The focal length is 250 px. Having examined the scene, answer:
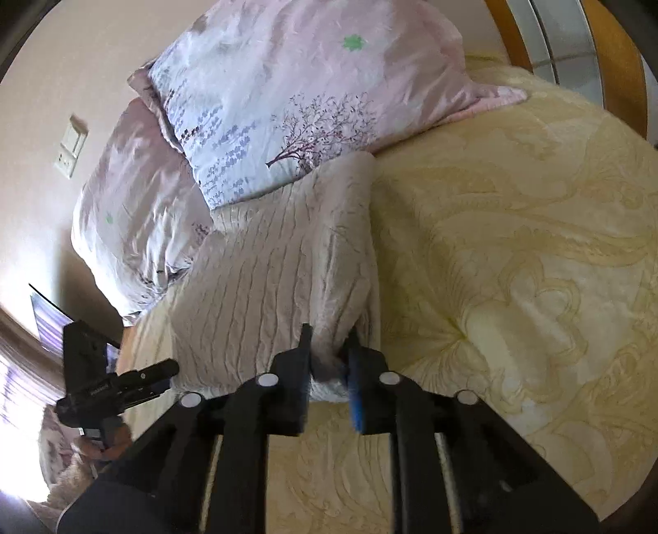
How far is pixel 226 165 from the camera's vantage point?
11.87 inches

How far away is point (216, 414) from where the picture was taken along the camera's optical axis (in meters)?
0.066

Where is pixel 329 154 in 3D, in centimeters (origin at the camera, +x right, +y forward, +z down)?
(0.1, 27.1, -13.0)

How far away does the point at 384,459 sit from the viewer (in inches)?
4.30

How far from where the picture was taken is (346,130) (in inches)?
9.76

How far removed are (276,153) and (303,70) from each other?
0.349 feet

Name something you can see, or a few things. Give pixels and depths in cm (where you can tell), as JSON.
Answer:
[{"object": "bedspread", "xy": [513, 267], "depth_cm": 12.5}, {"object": "wall socket", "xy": [72, 148]}, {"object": "garment", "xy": [280, 263]}]

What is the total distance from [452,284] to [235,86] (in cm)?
31.8

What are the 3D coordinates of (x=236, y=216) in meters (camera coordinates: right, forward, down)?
(-0.118, 0.310, -0.067)

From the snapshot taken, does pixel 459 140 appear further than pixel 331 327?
Yes

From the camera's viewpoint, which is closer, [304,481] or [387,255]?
[304,481]

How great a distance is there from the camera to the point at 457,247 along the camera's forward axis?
0.158 meters

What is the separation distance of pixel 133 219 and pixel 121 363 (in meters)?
0.464

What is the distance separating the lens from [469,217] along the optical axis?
0.540 ft

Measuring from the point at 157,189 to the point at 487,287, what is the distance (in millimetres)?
484

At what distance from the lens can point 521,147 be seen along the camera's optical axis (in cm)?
16.1

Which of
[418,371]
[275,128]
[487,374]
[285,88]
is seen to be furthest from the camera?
[275,128]

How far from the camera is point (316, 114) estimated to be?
240mm
